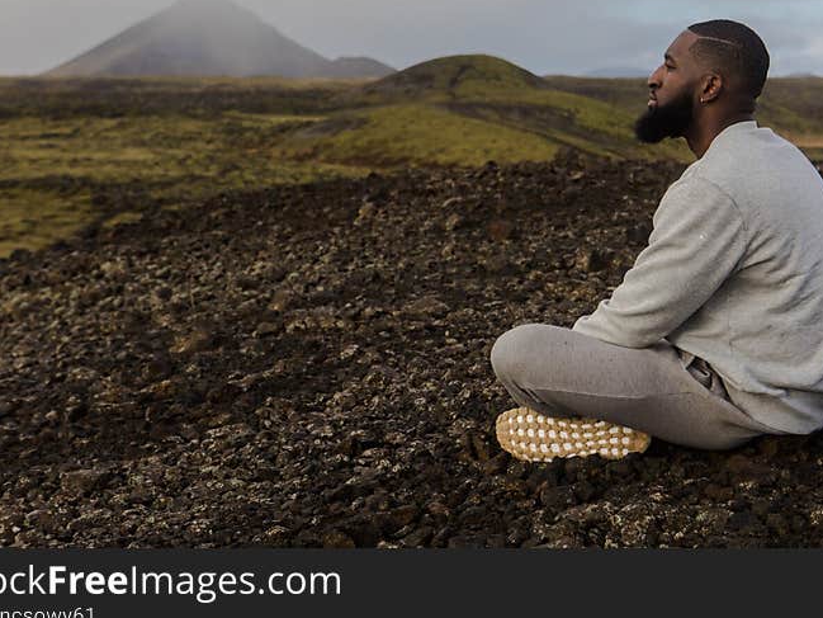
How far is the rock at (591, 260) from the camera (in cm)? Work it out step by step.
Endpoints: (574, 260), (609, 260)
True size ≈ 30.9 cm
Size in pixels = 609 - 574 = 35 px
Focal length ≈ 960 px
Distance from the camera = focal length × true size / size in pixels = 960 × 30.9 / 35 = 847.5 cm
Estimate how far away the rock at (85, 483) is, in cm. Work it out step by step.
Endpoints: (60, 484), (109, 478)
True size ≈ 27.5 cm
Size in pixels = √((109 - 60)² + (484 - 478)²) = 49 px
Distance from the camera = focal length × true size / size in pixels = 960 × 27.5 / 49 = 538.8 cm
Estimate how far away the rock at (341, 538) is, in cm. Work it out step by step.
Endpoints: (322, 540), (355, 541)
True size ≈ 14.0 cm
Size in pixels = √((355 - 322)² + (541 - 540)²) = 33 px
Distance from the camera = focal length × true size / size in pixels = 960 × 14.0 / 33 = 407.3 cm
